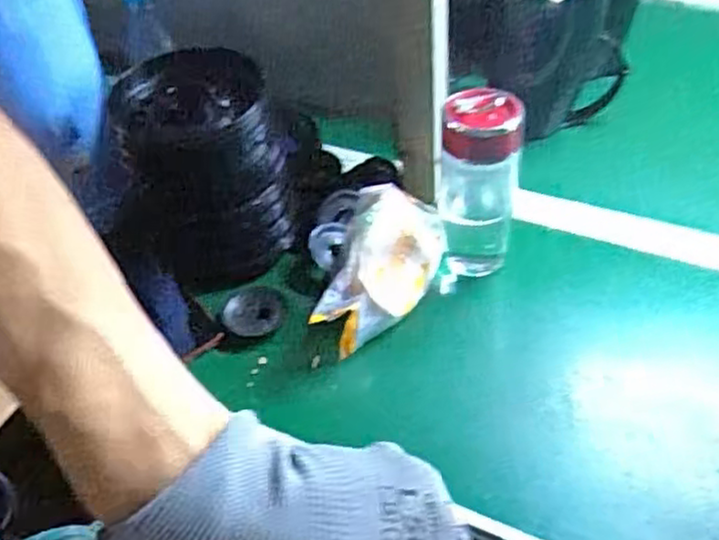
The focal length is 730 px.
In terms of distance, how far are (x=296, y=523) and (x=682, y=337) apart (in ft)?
1.72

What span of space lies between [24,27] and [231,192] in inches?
8.79

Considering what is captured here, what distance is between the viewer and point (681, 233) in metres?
0.76

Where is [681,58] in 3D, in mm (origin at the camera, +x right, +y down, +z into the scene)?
(405, -266, 916)

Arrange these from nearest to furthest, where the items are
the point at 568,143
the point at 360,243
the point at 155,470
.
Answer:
the point at 155,470, the point at 360,243, the point at 568,143

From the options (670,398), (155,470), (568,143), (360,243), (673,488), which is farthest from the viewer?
(568,143)

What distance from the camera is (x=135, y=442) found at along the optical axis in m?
0.23

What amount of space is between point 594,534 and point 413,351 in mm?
211

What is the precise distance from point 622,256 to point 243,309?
14.89 inches

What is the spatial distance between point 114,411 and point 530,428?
42.9cm

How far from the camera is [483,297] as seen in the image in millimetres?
701

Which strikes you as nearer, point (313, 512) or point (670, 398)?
point (313, 512)

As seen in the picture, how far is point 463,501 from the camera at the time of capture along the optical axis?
548 mm

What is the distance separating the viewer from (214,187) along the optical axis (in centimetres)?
64.3

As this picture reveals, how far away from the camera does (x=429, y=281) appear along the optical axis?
70.0cm

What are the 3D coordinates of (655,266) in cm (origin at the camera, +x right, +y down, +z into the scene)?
(29.3, -0.3, 72.1)

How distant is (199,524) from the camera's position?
223mm

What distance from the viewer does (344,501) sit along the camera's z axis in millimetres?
235

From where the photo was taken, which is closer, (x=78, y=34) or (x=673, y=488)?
(x=673, y=488)

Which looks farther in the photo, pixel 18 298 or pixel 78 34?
pixel 78 34

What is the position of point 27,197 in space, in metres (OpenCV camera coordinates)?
(-0.120, -0.026, 0.264)

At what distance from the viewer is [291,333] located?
66.3 centimetres

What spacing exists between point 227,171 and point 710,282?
18.52 inches
